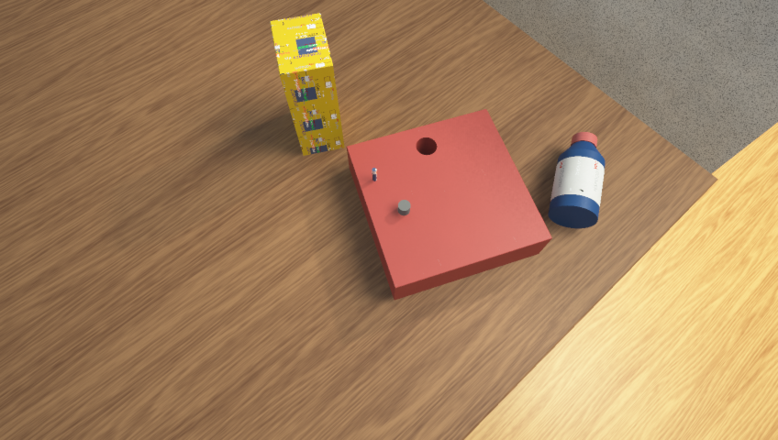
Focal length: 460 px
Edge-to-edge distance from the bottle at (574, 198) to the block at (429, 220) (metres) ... 0.023 metres
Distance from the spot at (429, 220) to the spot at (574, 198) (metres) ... 0.165 metres
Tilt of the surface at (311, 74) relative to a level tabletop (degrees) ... 90°
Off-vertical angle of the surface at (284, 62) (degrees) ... 90°
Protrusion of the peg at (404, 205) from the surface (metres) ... 0.012 metres
